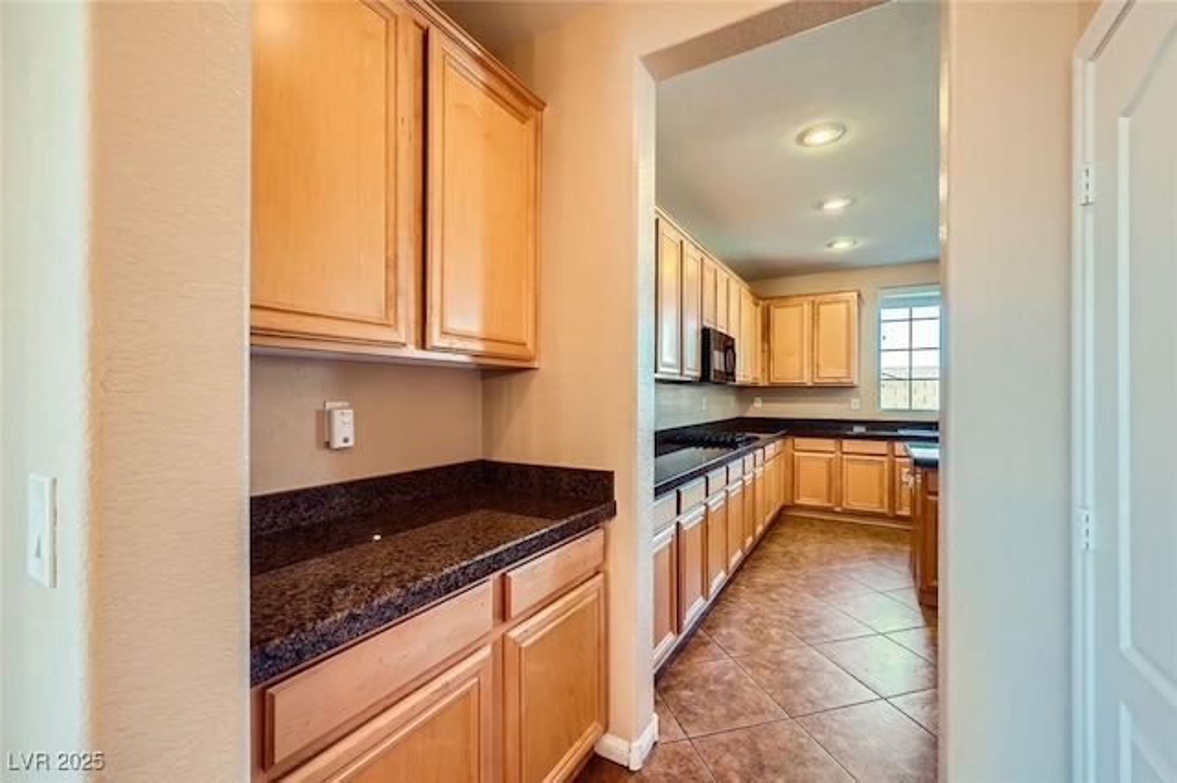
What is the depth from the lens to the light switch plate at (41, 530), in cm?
51.4
